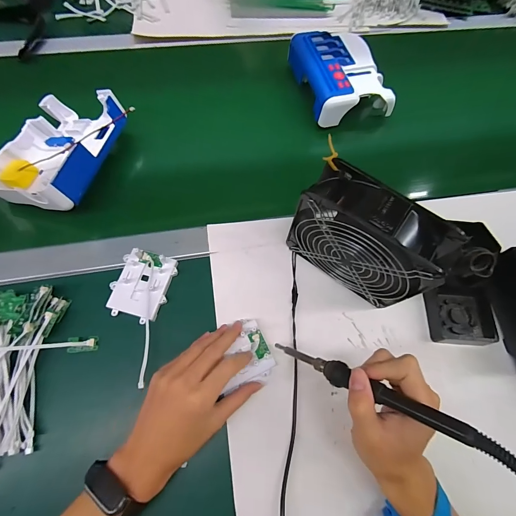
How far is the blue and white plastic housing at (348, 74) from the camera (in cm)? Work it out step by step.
Opposite edges: (293, 36), (391, 114)
True span ≈ 21.8 cm
Apparent span = √((391 − 293)² + (114 − 36)²) = 125 px
Focal length ≈ 310 px
Distance from the camera = focal length × true span ÷ apparent span = 310 × 21.8 ÷ 125 = 54.1 cm
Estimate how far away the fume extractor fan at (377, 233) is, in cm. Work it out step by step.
Opposite edges: (299, 198), (444, 282)
True span ≈ 19.2 cm
Apparent span = √((444 − 299)² + (282 − 198)²) = 168 px
Distance from the camera = focal length × true span ÷ apparent span = 310 × 19.2 ÷ 168 = 35.4 cm
